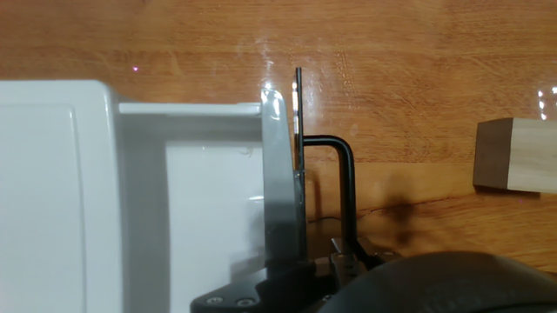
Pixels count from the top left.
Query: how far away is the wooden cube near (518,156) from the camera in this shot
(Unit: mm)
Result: The depth is 315 millimeters.
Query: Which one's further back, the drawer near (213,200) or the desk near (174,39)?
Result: The desk, it's more distant.
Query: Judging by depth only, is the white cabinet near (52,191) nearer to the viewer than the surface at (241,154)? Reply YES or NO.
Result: YES
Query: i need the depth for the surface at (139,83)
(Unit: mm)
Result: 366 millimeters, roughly.
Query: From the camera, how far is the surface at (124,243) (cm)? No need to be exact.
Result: Around 17 centimeters.
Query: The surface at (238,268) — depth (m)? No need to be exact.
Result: I'd say 0.26 meters.
